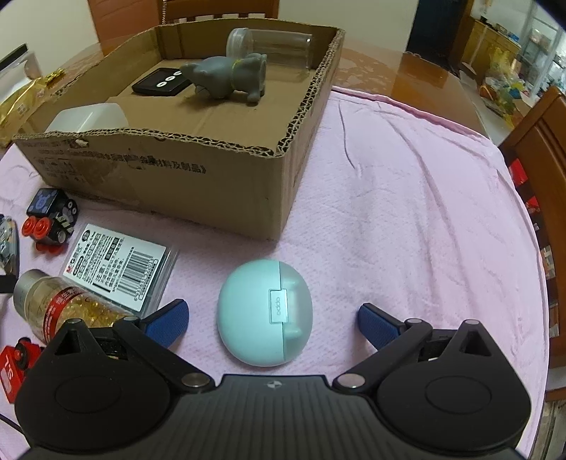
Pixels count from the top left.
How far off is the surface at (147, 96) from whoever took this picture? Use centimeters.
23.7
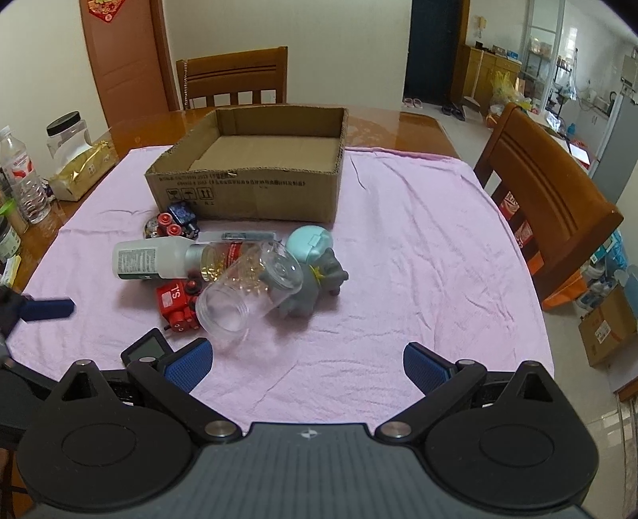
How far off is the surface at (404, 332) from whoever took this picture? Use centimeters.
27.3
